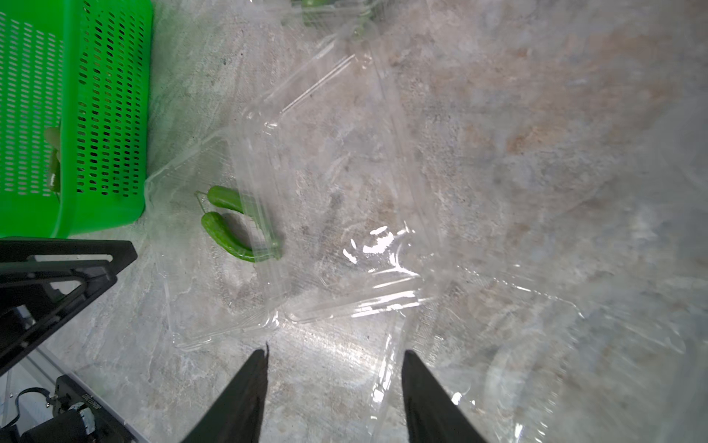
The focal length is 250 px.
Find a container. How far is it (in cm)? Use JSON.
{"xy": [325, 140], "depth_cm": 24.7}
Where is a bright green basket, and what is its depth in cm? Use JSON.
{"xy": [75, 48], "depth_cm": 25.2}
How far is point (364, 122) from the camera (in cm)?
23.2
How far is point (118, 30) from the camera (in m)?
0.302
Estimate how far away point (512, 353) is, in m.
0.185
